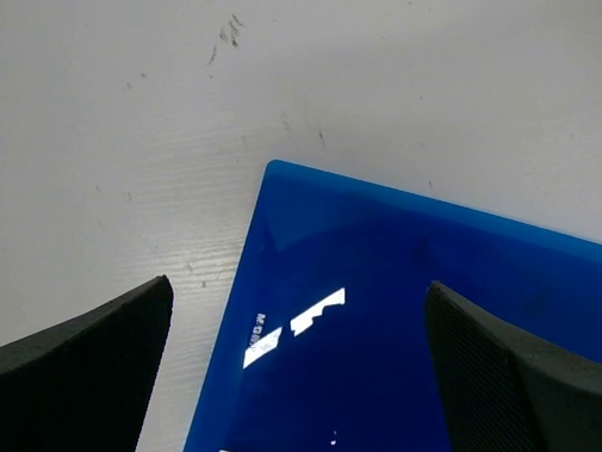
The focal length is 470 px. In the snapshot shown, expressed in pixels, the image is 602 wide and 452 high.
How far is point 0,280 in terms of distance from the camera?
1.035 feet

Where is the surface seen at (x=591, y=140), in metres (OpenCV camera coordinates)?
(0.216, -0.064, 0.338)

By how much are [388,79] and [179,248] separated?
0.632 feet

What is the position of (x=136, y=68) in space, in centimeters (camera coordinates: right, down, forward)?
(-11.8, -11.3, 33.8)

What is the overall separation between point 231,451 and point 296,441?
41 millimetres

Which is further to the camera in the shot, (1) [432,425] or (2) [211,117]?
(2) [211,117]

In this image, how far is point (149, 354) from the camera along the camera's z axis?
0.133m

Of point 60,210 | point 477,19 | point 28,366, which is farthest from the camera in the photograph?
point 477,19

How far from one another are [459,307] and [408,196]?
0.218m

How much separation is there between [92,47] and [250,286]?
0.208m

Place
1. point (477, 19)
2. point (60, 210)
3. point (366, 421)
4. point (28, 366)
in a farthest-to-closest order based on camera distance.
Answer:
point (477, 19), point (60, 210), point (366, 421), point (28, 366)

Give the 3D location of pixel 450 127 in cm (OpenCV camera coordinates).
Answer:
(10.9, -7.2, 33.7)

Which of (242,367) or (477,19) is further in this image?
(477,19)

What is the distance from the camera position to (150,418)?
12.02 inches

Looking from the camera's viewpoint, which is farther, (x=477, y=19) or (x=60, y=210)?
(x=477, y=19)

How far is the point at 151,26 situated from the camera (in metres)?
0.343

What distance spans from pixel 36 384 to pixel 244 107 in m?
0.280

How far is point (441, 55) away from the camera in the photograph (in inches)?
13.57

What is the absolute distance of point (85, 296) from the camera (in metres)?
0.316

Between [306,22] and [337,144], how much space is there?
0.316 ft

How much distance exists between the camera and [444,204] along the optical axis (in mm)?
326

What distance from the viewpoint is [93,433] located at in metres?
0.099

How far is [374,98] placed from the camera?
0.339m
